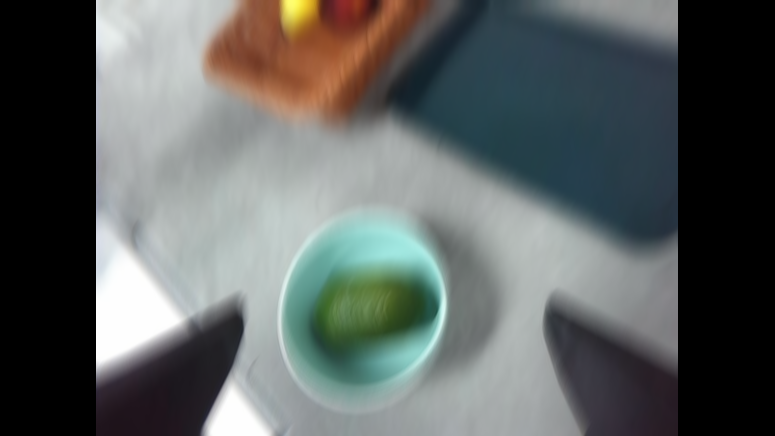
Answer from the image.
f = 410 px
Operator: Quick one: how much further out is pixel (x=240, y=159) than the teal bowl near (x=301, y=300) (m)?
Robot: 0.146
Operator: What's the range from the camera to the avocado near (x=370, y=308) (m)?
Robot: 0.268
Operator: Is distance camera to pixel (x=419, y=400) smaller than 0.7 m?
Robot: yes
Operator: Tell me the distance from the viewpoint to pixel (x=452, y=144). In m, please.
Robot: 0.352
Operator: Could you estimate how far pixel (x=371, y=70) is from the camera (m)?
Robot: 0.394
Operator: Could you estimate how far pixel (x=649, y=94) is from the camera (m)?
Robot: 0.309
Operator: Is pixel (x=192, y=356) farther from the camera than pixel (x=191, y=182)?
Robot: no
